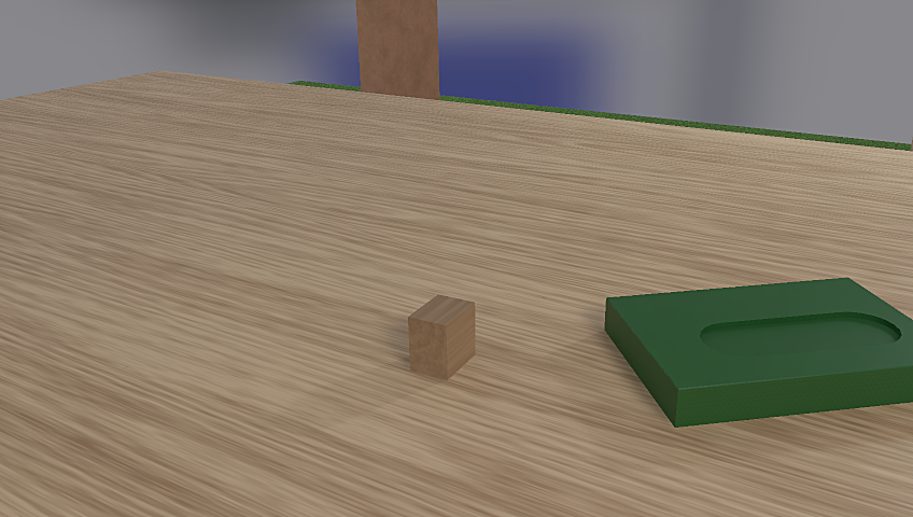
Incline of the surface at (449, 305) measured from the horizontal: 0 deg
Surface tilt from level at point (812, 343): 0 deg
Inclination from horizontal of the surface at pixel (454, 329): 90 deg
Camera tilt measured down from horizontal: 22 deg
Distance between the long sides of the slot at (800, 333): 1.6 inches
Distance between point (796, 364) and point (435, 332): 7.4 inches
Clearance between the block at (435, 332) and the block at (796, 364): 3.3 inches
